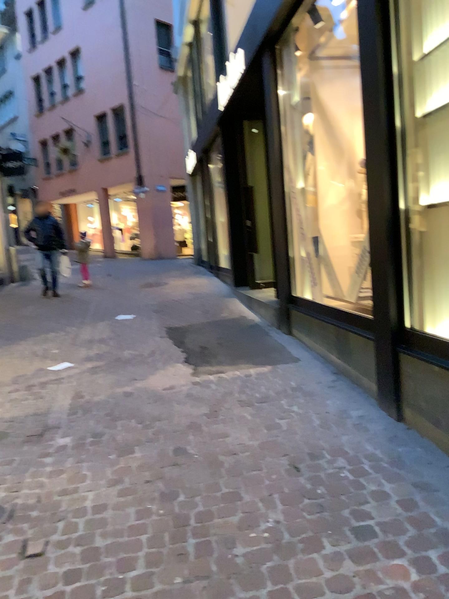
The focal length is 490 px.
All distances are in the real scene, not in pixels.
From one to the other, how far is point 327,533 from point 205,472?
2.53 feet

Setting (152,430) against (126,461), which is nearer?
(126,461)

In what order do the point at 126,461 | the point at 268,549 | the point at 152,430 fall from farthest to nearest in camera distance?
the point at 152,430 > the point at 126,461 > the point at 268,549

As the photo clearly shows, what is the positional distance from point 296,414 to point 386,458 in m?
0.75

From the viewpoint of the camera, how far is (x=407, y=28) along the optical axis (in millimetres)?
2795

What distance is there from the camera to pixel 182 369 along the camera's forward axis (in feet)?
14.1

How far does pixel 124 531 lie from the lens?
2098 mm

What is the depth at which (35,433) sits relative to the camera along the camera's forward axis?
3252mm

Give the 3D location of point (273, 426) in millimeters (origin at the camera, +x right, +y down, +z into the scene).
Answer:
(305, 809, 3010)

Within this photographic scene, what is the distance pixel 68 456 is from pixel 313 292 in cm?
264

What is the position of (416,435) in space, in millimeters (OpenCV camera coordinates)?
(1074, 792, 2752)

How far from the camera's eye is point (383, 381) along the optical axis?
2885 mm

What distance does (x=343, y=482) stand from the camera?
231 centimetres

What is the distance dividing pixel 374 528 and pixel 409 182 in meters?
1.85

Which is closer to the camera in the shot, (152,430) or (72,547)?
(72,547)

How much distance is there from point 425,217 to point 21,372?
152 inches

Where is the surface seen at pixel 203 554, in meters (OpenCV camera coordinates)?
(-0.08, 1.01, 1.91)

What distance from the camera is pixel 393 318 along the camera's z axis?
2797 millimetres

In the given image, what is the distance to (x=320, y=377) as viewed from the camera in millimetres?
3871

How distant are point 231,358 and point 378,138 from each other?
2.36 metres

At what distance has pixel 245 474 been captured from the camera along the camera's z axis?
247 cm

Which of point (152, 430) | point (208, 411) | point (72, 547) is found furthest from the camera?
point (208, 411)
